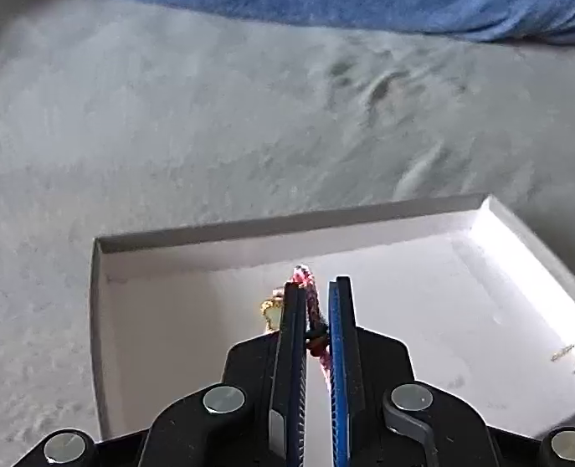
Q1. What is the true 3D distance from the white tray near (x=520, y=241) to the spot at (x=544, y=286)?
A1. ~4.0 cm

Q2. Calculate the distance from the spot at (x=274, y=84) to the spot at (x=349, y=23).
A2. Just about 34.4 cm.

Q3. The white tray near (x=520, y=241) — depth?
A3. It's 35.4 cm away.

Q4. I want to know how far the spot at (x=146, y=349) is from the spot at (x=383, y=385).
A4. Looks like 21.8 cm.

